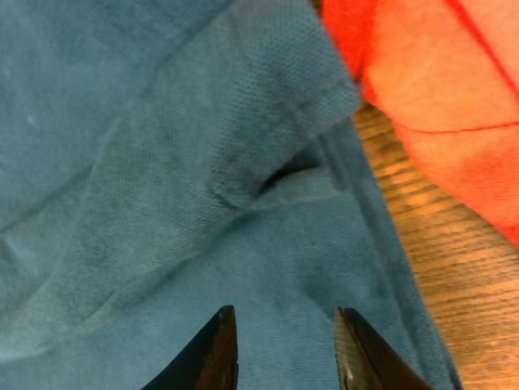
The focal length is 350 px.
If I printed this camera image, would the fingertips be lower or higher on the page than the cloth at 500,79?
In the camera image, the fingertips appear lower than the cloth at 500,79.
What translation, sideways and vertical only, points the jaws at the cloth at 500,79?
That's 4.7 cm to the right and 6.2 cm up.
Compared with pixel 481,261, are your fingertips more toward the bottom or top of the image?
The fingertips are closer to the bottom edge than pixel 481,261.
